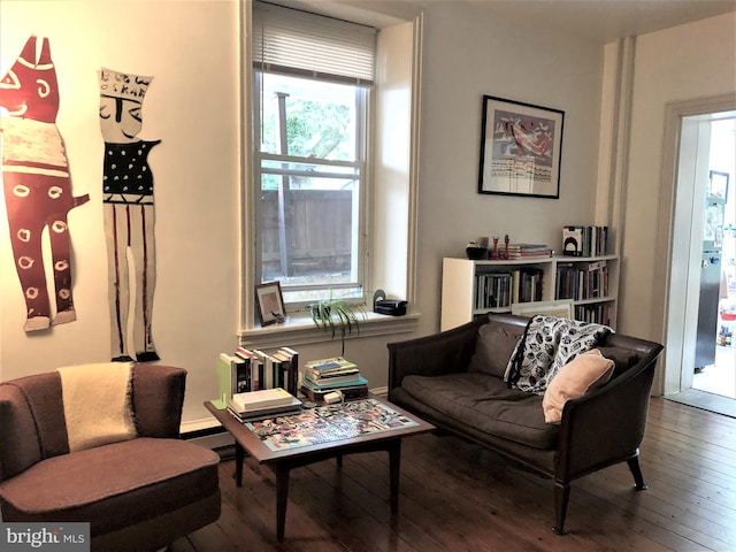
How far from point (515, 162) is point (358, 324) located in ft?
5.74

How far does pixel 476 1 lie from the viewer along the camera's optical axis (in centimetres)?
377

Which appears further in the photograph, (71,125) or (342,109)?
(342,109)

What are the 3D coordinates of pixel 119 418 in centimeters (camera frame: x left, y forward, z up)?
(101, 233, -58)

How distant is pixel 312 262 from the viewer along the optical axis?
12.2 feet

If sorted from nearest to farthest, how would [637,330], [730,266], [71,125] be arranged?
[71,125] → [637,330] → [730,266]

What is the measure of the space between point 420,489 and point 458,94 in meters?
2.53

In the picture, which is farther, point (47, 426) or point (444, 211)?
point (444, 211)

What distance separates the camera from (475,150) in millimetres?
4016

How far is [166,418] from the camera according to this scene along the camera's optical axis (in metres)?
2.37

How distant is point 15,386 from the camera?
85.6 inches

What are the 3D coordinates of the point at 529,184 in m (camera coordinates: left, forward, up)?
(-1.22, 4.34, 0.69)

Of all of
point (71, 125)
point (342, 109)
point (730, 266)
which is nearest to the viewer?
point (71, 125)

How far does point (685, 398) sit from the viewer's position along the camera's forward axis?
436cm

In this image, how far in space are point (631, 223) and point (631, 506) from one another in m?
2.56

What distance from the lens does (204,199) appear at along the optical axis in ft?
9.88

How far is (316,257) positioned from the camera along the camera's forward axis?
3.74 meters

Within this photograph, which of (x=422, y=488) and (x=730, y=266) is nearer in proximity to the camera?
(x=422, y=488)

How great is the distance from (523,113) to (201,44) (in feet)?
7.76

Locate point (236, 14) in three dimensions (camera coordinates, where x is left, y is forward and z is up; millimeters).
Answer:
(684, 2988, 1360)

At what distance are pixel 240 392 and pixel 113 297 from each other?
798 mm

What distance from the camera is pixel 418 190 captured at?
3.70m

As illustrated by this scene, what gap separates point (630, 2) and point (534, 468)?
3.09 meters
